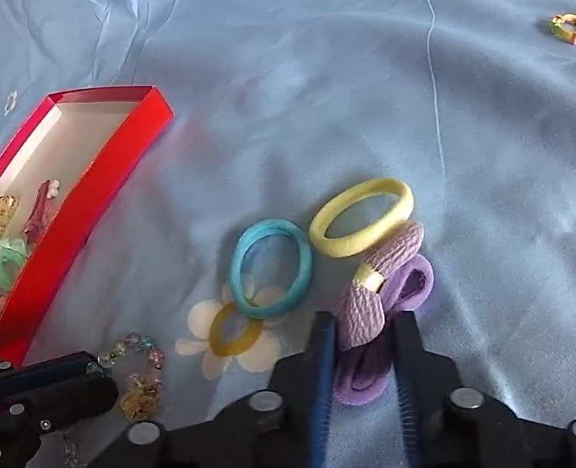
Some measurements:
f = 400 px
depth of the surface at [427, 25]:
0.19 meters.
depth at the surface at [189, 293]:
0.17 meters.
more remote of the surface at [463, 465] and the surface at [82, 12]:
The surface at [82, 12].
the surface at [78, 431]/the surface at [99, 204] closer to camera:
The surface at [78, 431].
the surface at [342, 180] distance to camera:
0.16 meters.
